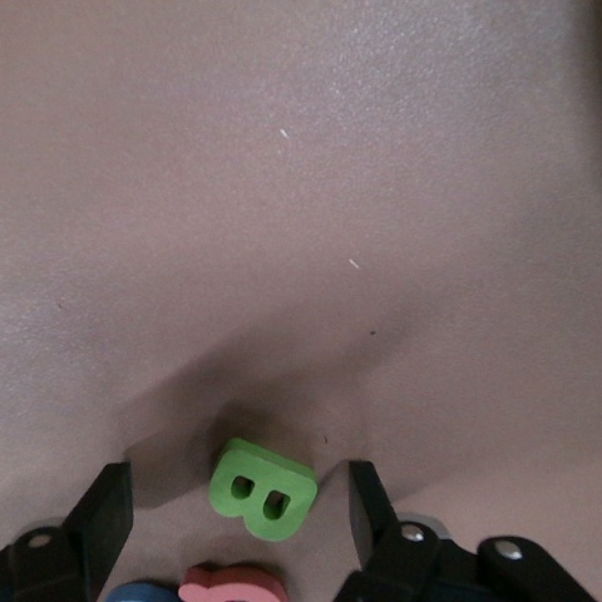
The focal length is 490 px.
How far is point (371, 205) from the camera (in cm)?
13.9
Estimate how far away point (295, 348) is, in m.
0.147
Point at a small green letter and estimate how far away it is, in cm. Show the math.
Position in the image: (258, 485)
Endpoints: (214, 473), (307, 512)
Size in the image = sqrt((307 - 214)^2 + (512 - 473)^2) = 101 px
Physical size ≈ 3.1 cm
Depth = focal length * physical size / size in the image = 490 * 3.1 / 101 = 15.0 cm
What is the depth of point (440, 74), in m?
0.133
